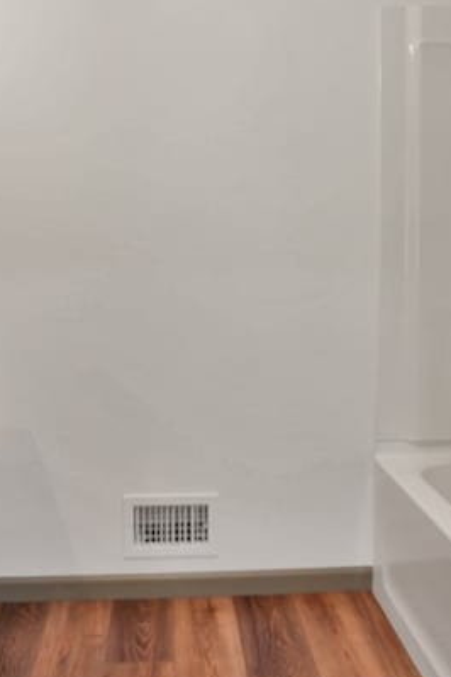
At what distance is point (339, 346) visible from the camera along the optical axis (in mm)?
2675

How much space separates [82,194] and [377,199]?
98cm

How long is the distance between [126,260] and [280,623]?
1230mm

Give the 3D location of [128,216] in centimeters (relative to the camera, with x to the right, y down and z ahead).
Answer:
(-32, -41, 254)

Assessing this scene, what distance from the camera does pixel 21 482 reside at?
2.62m

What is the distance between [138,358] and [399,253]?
3.08 feet

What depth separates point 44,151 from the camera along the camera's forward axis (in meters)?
2.48

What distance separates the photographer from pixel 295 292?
2.63 meters

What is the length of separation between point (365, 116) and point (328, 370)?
86cm

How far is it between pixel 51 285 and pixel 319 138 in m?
1.01

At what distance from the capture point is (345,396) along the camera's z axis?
2.70m

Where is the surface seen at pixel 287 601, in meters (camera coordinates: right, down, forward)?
(0.20, 0.84, 2.71)

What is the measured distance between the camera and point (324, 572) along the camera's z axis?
2.76 m

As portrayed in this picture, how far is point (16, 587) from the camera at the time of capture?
267 centimetres

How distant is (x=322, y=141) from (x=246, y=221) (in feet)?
1.21

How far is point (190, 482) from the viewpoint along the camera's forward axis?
2.68 metres

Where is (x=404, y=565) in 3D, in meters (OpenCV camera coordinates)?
(0.53, 0.66, 2.46)

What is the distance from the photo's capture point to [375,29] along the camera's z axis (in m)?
2.53
